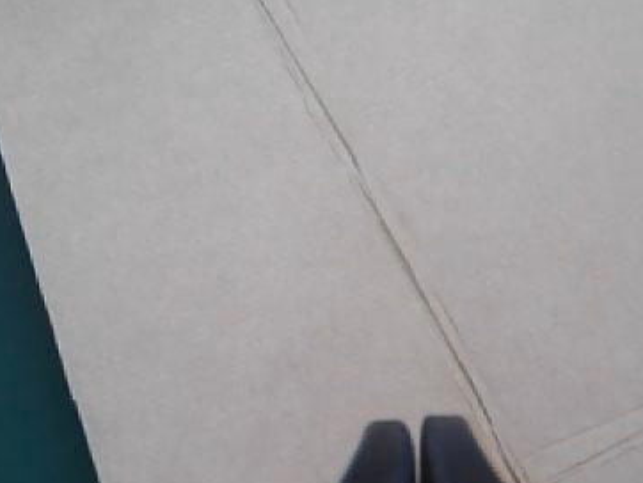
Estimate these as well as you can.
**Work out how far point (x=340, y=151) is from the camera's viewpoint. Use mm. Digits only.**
298

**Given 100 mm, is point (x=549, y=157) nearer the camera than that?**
No

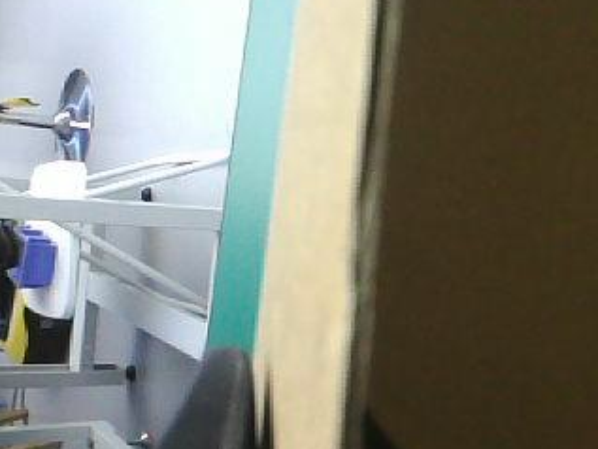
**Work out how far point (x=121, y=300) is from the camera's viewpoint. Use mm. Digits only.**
3409

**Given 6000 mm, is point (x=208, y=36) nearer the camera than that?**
Yes

